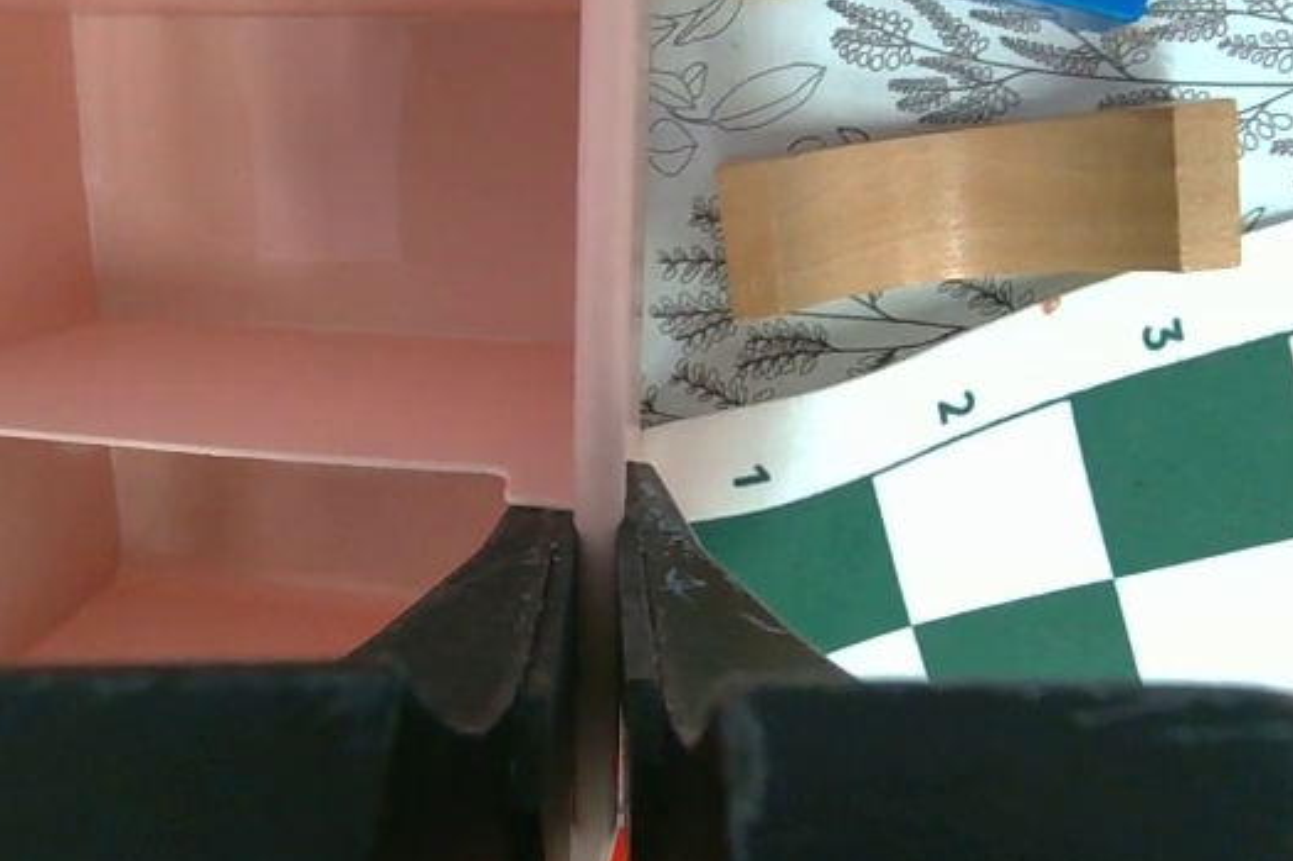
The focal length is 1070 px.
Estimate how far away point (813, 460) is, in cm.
19.5
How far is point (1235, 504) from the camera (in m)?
0.18
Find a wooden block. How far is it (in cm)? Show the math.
Location: (1099, 193)
Edge pixels: (726, 236), (1237, 181)
Apparent size = √((1237 − 726)² + (236 − 181)²) = 514 px
Actual size ≈ 7.4 cm
Distance = focal length × actual size / apparent size = 1070 × 7.4 / 514 = 15.4 cm
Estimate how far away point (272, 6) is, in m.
0.17
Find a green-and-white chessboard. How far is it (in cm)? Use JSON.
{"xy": [1274, 474], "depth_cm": 18.2}
